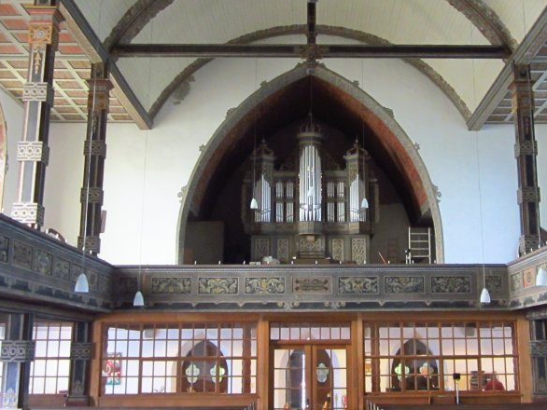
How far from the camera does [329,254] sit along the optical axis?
23.8 metres

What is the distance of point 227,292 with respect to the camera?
18.1 meters

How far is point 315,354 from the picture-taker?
61.1ft

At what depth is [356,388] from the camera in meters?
18.3

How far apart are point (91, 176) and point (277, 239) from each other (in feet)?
25.2

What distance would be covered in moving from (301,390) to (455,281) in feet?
14.1

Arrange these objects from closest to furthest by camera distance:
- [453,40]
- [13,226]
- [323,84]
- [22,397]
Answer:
[13,226] → [22,397] → [453,40] → [323,84]

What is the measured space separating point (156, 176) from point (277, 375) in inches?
285

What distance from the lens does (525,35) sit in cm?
1647

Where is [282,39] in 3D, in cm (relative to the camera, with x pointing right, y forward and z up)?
(27, 2406, 499)

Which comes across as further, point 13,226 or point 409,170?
point 409,170

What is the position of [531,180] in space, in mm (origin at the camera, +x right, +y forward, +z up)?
(5762, 17620, 547)

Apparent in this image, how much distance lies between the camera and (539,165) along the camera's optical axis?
22.6 m

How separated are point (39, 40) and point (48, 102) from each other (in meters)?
1.10

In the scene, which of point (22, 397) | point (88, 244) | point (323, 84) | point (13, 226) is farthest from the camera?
point (323, 84)

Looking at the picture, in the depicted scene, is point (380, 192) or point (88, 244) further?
point (380, 192)

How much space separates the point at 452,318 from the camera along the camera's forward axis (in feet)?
59.9

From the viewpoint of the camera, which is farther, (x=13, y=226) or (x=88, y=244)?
(x=88, y=244)

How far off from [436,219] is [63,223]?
1041 cm

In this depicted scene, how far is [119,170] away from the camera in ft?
75.6

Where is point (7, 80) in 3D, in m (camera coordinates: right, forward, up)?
(-6.54, 20.24, 3.09)

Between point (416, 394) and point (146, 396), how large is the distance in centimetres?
609

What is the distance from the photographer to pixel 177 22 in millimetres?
20685
